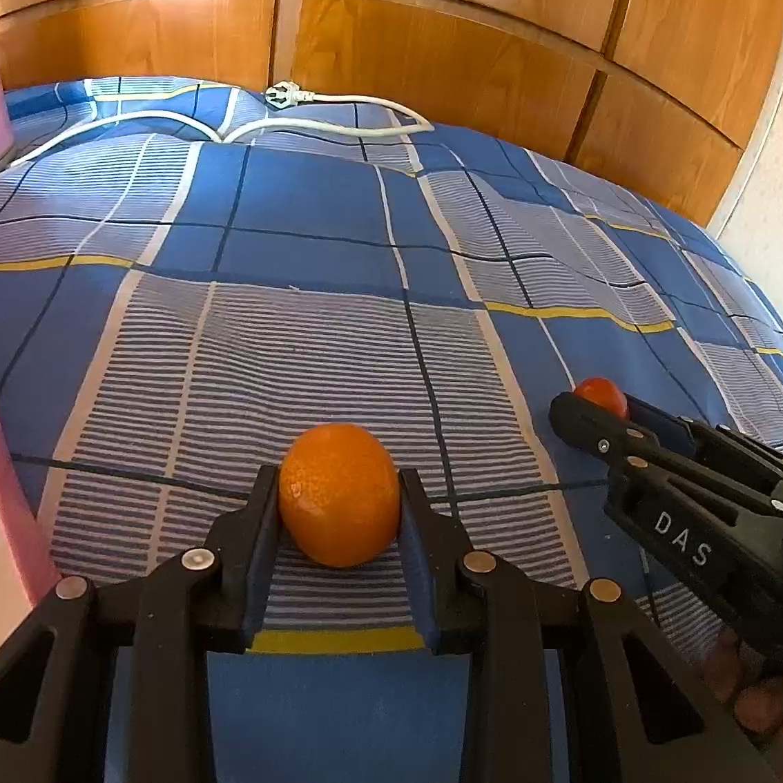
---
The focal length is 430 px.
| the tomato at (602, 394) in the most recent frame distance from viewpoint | 0.154 m. |
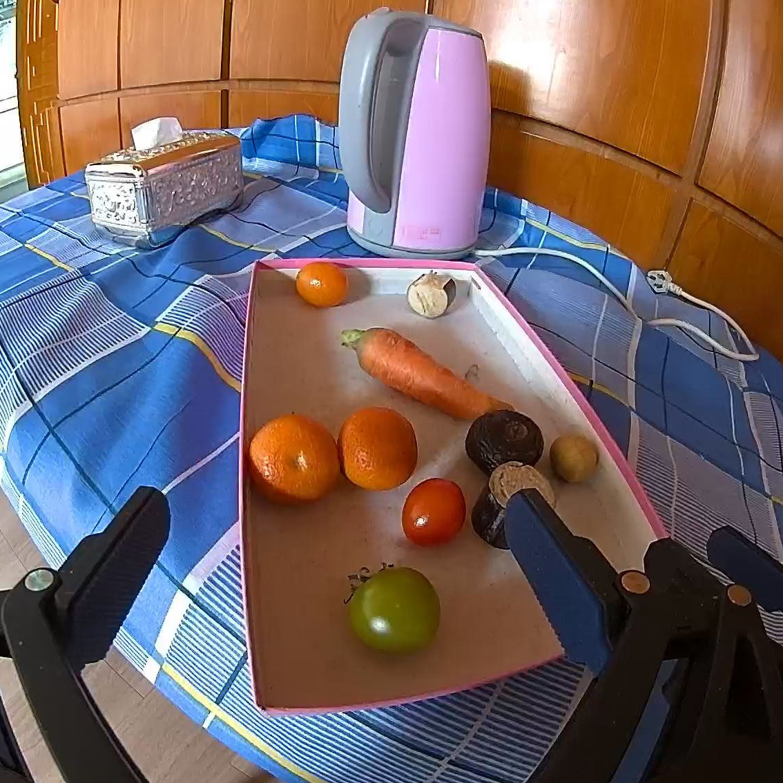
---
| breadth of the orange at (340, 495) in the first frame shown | 0.032 m. |
